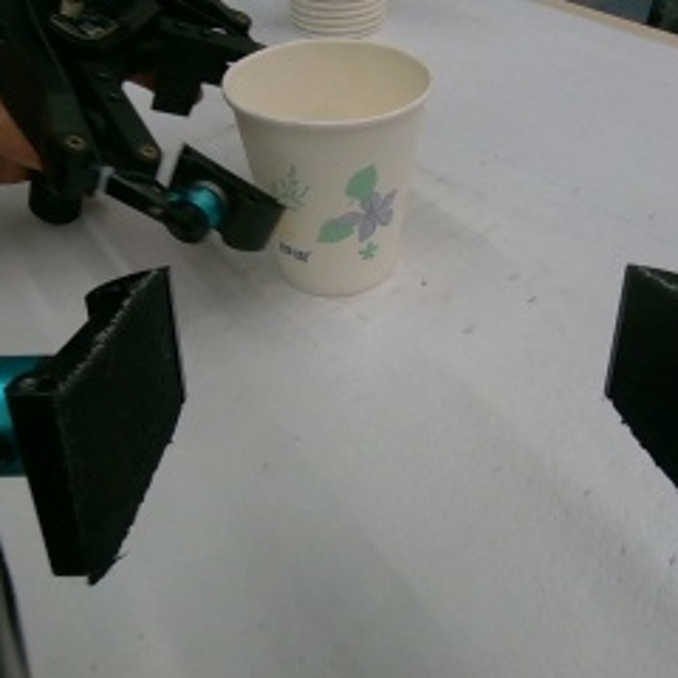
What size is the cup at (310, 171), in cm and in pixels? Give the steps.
Actual span ≈ 9.5 cm
Endpoints: (291, 283), (334, 41)
Span in pixels = √((334 - 291)² + (283 - 41)²) = 246 px
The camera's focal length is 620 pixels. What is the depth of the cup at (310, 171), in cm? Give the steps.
Depth = focal length · actual span / span in pixels = 620 · 9.5 / 246 = 23.9 cm
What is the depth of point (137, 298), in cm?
9.4
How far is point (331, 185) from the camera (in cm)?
21.2
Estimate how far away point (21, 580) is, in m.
0.176
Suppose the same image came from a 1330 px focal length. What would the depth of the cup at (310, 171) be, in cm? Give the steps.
Depth = focal length · actual span / span in pixels = 1330 · 9.5 / 246 = 51.4 cm
